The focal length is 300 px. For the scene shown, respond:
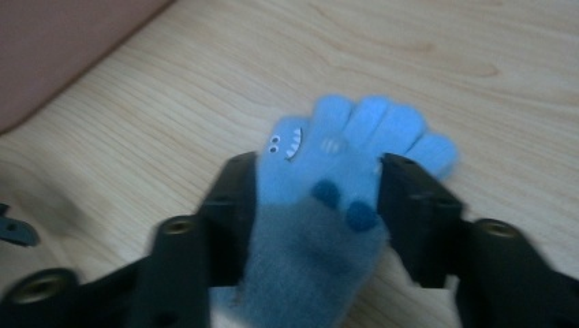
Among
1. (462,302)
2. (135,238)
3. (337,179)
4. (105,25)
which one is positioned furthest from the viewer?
(105,25)

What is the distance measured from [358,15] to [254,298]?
0.682 feet

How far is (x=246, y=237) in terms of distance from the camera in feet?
0.265

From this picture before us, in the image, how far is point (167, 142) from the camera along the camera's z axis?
0.603 ft

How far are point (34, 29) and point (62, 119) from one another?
0.183ft

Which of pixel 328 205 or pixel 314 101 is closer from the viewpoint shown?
pixel 328 205

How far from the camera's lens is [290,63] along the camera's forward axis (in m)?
0.203

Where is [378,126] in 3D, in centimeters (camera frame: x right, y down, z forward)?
(4.5, -1.8, 14.7)

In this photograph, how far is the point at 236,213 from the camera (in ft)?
0.237

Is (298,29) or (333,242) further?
(298,29)

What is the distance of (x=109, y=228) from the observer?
162mm

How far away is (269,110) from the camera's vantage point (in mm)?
187

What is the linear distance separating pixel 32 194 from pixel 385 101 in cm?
21.3

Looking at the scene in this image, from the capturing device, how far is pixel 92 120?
0.649ft

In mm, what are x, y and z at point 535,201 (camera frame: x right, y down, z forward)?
(122, 19, 145)

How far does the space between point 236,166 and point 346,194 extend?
0.044 metres

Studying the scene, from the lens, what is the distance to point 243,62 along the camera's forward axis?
20.8 cm

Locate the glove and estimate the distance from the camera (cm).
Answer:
[328, 198], 11.1 cm
